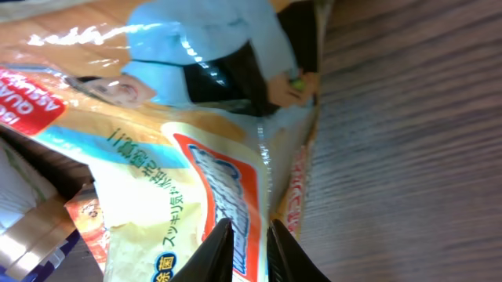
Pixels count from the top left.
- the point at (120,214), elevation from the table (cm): 3.2
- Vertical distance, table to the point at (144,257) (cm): 4.5
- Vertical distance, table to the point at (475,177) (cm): 0.0
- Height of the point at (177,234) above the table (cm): 3.5
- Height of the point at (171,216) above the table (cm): 3.0
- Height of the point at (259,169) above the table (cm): 4.6
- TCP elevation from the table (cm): 5.6
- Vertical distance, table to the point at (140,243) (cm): 4.1
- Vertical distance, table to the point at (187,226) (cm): 3.3
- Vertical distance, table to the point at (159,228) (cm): 3.4
